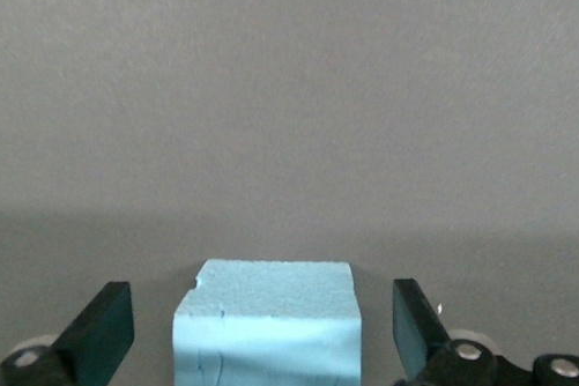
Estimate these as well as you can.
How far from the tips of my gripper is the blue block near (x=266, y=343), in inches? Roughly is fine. The distance separating the blue block near (x=266, y=343) from the fingertips is 1 inch.
